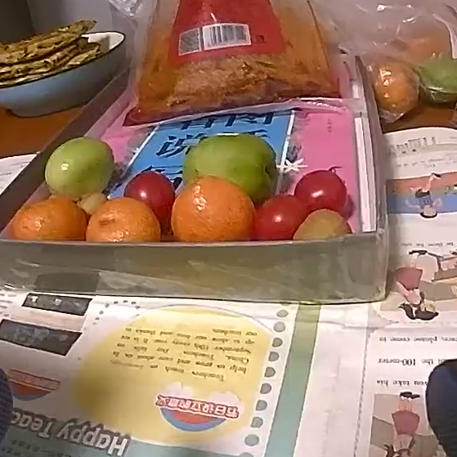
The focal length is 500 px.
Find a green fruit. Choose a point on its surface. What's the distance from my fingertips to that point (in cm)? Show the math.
Where the fingertips would meet: at (226, 358), depth ≈ 12.9 cm
Green fruit: at (243, 159), depth ≈ 26.9 cm
Forward = object depth - fingertip depth = 26.9 - 12.9 = 14.0 cm
Right of the fingertips ≈ 1.0 cm
Down from the fingertips ≈ -6.9 cm
Straight-line distance = √(forward² + right² + down²) = √(14.0² + 1.0² + (-6.9)²) = 15.6 cm
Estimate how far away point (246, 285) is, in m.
0.23
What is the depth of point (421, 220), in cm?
26.9
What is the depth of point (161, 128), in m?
0.41
